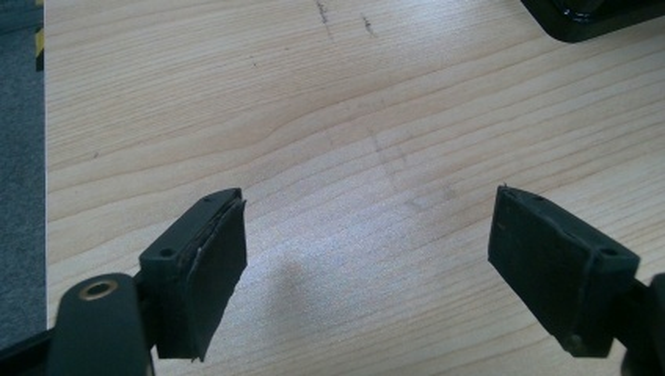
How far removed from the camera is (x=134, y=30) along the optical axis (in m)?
0.187

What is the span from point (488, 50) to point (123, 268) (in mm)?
198

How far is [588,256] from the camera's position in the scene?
0.215ft

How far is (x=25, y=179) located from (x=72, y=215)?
0.932 metres

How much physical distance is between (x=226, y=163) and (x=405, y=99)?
89 mm

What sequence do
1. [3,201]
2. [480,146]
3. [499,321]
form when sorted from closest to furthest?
[499,321], [480,146], [3,201]

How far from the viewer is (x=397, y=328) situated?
125mm

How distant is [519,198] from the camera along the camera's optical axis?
0.087 meters

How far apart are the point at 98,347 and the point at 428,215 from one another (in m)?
0.119

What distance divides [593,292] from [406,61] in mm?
136

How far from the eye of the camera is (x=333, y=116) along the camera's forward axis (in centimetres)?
16.1

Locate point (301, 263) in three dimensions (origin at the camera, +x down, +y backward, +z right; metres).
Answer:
(0.030, -0.136, -0.012)

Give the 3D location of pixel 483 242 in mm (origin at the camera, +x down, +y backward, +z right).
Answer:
(22, -136, 60)

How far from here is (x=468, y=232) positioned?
138 mm

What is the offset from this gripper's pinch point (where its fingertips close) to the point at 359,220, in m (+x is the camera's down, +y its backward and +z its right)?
(0.006, -0.028, 0.002)

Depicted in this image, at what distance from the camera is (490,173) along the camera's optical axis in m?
0.147

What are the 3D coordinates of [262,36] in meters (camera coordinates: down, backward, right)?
(-0.081, -0.182, -0.038)

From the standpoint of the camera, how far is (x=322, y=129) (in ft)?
0.521

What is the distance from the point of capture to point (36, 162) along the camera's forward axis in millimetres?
844

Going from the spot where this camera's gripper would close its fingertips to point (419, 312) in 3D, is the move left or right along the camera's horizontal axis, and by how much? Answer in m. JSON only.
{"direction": "right", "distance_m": 0.023}

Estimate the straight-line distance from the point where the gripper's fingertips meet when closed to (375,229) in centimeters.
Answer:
2.9

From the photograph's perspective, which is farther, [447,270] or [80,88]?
[80,88]

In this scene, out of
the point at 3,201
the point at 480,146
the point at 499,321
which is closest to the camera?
the point at 499,321

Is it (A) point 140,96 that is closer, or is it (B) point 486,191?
(B) point 486,191

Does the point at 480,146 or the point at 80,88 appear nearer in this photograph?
the point at 480,146

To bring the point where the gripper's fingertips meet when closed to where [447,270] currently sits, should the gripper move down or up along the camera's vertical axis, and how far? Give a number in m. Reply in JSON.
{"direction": "down", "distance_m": 0.024}

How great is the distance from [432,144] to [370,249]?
0.056 m
